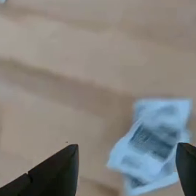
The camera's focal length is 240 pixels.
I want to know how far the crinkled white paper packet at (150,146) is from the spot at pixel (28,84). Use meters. About 0.124 meters.
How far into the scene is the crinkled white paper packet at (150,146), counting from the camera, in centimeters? About 19.3 centimeters.
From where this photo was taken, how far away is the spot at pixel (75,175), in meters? About 0.094 meters.
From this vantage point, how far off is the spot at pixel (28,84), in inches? About 8.8 inches.
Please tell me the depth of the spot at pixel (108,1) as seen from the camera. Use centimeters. About 19.1 centimeters.
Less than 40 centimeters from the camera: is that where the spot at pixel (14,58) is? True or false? True.
